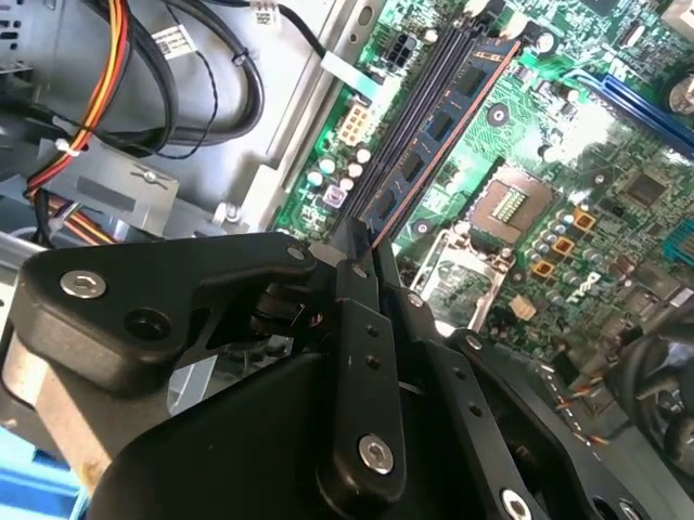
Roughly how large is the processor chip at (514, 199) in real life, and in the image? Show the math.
Real span ≈ 3.9 cm
Edges: (491, 233), (530, 177)
Apparent span = √((530 - 491)² + (233 - 177)²) = 68 px
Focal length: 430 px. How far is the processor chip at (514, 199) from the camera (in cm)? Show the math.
Depth = focal length × real span / apparent span = 430 × 3.9 / 68 = 24.7 cm
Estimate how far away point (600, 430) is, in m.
0.265
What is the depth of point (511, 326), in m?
0.297
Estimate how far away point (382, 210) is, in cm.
16.1
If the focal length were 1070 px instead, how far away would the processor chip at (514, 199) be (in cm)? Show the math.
Depth = focal length × real span / apparent span = 1070 × 3.9 / 68 = 61.4 cm
